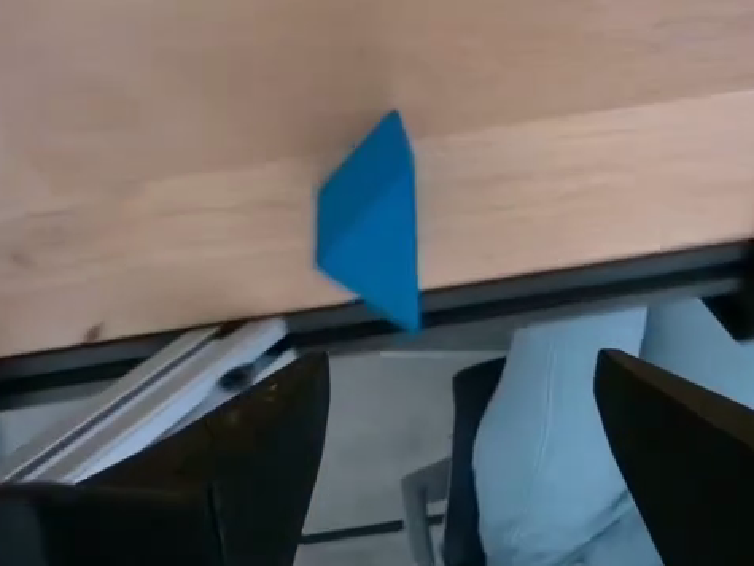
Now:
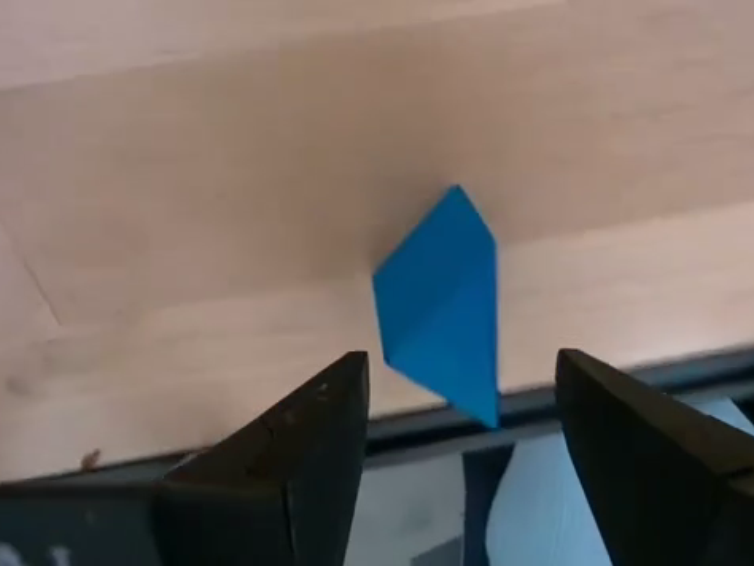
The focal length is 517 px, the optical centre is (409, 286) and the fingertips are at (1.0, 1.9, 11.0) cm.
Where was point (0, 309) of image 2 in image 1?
out of view
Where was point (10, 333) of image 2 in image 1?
[5, 202]
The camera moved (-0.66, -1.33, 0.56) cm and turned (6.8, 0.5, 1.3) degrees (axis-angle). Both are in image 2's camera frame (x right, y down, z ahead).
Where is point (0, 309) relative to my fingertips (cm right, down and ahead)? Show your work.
Same point in image 1: out of view, so can't triangulate
Depth by eye ≈ 10.8 cm
Right of the camera ≈ -8.7 cm
Down from the camera ≈ 0.5 cm
From the fingertips = (right, down, depth) - fingertips = (-8.7, 0.5, 10.8) - (1.0, 1.9, 11.0) = (-9.7, -1.4, -0.2) cm
Between the fingers? no
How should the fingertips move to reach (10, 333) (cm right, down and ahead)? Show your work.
Same point in image 1: (5, 202)
Lens distortion: small
With the camera's turn undone = (5, 202) rotated by (-6.8, -0.5, -1.3) degrees = (1, 273)
Disparity in y = 273 - 333 = -60 px
Pixels from centre = 273 - 286 = -13 px
Depth = (focal length * move down - pixels from centre * move ahead) / disparity = (517 * (-1.33) - (-13) * 0.56) / (-60) = (-687.61 - (-7.28)) / (-60) = -680.33 / (-60) = 11.3 cm
Right of the camera = (x - centre x) * depth / focal length = (10 - 409) * 11.3 / 517 = -8.7 cm
Down from the camera = (y - centre y) * depth / focal length = (333 - 286) * 11.3 / 517 = 1.0 cm
From the fingertips = (right, down, depth) - fingertips = (-8.7, 1.0, 11.3) - (1.0, 1.9, 11.0) = (-9.7, -0.9, 0.3) cm
Between the fingers? no
